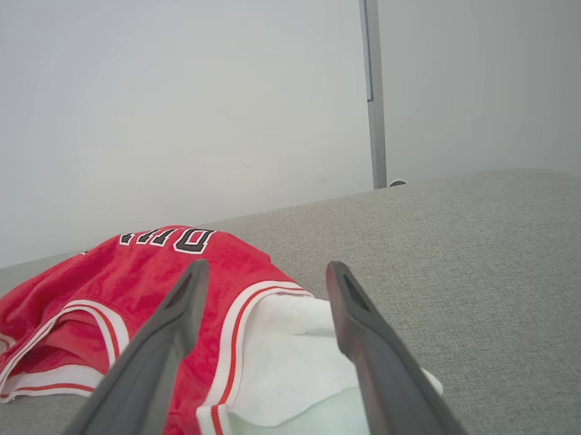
quick q: the spot at column 302, row 283 farther from cam than the spot at column 68, row 147?
nope
How long would a straight line from the spot at column 89, row 203 to the spot at column 302, row 283 be in centimeters?
around 57 centimetres
Quick one: the spot at column 89, row 203 or the spot at column 171, row 339, which is farther out from the camera?
the spot at column 89, row 203
I'd like to know the distance between the spot at column 171, row 339 and the spot at column 219, row 176. I need it in centimeters.
around 56 centimetres
What's the distance between the spot at column 302, row 142 and the spot at column 68, row 147 in centimeters?
around 47 centimetres
What is the depth value of the spot at column 302, row 142 in centimeters?
around 59 centimetres
I want the one farther from the camera, the spot at column 223, row 18 or the spot at column 219, row 176.
the spot at column 219, row 176
